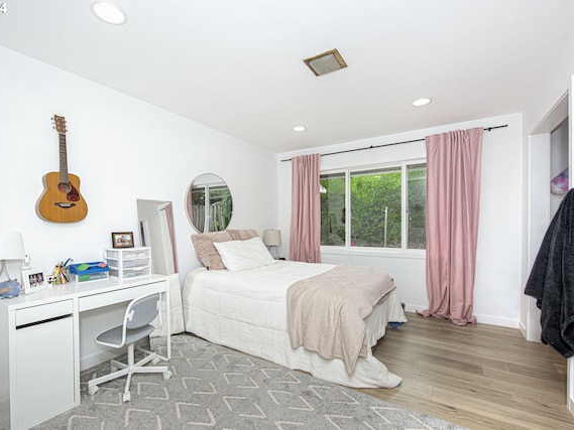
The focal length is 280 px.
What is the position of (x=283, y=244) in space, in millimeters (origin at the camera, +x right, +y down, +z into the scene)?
(-59, 511, 4969)

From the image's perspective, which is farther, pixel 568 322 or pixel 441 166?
pixel 441 166

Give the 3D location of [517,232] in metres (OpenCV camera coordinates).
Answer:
(2.67, 0.20, 3.34)

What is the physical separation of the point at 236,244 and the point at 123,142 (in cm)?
164

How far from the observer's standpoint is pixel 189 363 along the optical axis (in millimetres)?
2491

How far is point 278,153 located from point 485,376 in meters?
4.04

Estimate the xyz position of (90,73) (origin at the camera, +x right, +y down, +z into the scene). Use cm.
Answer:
(-165, -119, 236)

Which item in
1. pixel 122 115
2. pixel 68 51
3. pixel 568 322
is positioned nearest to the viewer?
pixel 568 322

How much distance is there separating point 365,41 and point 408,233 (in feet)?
9.17

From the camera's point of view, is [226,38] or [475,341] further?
[475,341]

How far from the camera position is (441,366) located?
8.05ft

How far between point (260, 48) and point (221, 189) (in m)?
2.15

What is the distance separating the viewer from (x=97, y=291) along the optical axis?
2.04 meters

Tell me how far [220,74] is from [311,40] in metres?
0.85

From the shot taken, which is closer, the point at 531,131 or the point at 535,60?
the point at 535,60

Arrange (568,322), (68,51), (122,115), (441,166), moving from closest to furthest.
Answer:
(568,322), (68,51), (122,115), (441,166)

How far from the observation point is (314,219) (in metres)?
4.54

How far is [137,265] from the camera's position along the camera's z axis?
8.46 ft

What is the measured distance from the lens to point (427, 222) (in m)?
3.73

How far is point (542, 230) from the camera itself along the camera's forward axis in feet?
9.60

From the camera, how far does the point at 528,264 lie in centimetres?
303

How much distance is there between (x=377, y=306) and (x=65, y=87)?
3362 mm

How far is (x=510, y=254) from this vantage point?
133 inches
